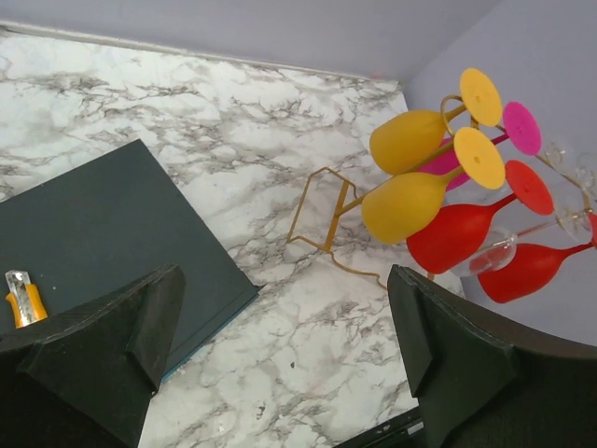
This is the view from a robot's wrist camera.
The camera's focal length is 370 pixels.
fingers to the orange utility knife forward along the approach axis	11.8 centimeters.
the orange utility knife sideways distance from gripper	Left by 30.2 centimeters.
